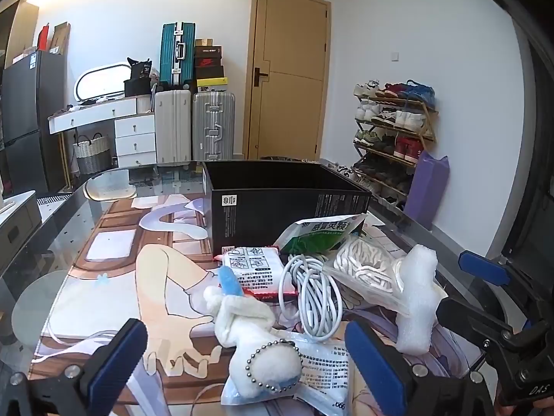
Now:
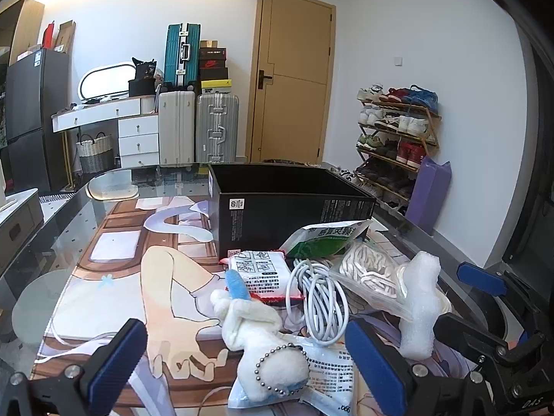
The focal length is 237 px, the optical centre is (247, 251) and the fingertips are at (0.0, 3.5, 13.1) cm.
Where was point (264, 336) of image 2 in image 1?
[257, 332]
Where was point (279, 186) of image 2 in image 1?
[274, 182]
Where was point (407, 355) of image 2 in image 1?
[405, 350]
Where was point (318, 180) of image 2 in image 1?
[312, 175]
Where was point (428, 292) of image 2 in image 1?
[425, 286]
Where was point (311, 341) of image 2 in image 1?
[305, 337]
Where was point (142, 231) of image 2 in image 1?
[137, 230]
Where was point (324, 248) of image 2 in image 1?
[319, 244]
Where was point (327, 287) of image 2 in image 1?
[320, 282]
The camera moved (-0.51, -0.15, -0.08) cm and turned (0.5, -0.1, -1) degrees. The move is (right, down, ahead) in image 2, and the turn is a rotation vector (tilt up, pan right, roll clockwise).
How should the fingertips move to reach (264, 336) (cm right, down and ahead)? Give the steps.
In image 1: (257, 332)
Lens distortion: small
Corrected for the turn = (257, 332) rotated by (-0.5, 0.1, 1) degrees = (256, 334)
Shift in x = 256 - 264 = -8 px, too small to triangulate
Depth by eye ≈ 12.8 cm
Right of the camera ≈ 1.0 cm
Down from the camera ≈ 4.8 cm
Offset = (right, down, depth) - fingertips = (1.0, 4.8, 12.8) - (0.0, 3.5, 13.1) = (1.0, 1.3, -0.3) cm
Is that point where the fingertips would close? maybe
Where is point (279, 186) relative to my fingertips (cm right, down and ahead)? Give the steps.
In image 1: (274, 182)
Lens distortion: small
Corrected for the turn = (274, 182) rotated by (-0.5, 0.1, 1) degrees = (276, 185)
Shift in x = 276 - 279 = -3 px, too small to triangulate
Depth by eye ≈ 32.4 cm
Right of the camera ≈ 4.6 cm
Down from the camera ≈ -9.2 cm
Offset = (right, down, depth) - fingertips = (4.6, -9.2, 32.4) - (0.0, 3.5, 13.1) = (4.6, -12.7, 19.3) cm
Is that point where the fingertips would close? no
